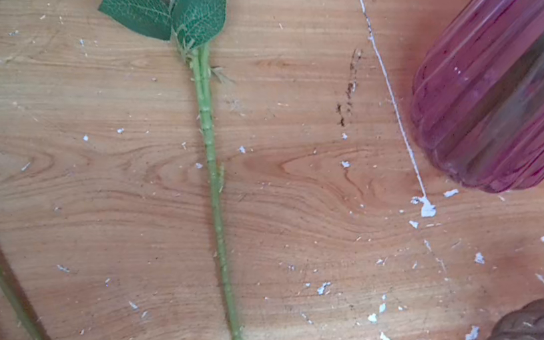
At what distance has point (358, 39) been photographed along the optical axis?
0.32 meters

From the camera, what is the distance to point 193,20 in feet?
0.94

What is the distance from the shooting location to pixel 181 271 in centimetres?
24.8

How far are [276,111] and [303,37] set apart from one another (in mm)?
58

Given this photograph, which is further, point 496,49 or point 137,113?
point 137,113

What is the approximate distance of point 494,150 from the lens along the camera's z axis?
9.47 inches

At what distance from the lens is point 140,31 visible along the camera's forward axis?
263 mm

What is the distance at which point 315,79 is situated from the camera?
1.005ft

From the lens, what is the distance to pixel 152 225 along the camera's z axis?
257 millimetres

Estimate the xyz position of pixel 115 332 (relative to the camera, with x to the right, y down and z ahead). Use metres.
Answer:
(-0.079, 0.079, 0.233)

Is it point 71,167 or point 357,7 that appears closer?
point 71,167

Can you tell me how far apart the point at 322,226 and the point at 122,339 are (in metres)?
0.12

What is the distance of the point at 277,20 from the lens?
0.32 meters

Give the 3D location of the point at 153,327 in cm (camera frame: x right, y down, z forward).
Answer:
(-6.1, 7.8, 23.6)

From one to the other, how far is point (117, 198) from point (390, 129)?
173mm

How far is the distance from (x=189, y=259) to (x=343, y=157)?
111 mm

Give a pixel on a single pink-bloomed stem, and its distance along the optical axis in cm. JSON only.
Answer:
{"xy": [227, 253], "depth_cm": 25.4}

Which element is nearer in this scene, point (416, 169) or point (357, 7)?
point (416, 169)
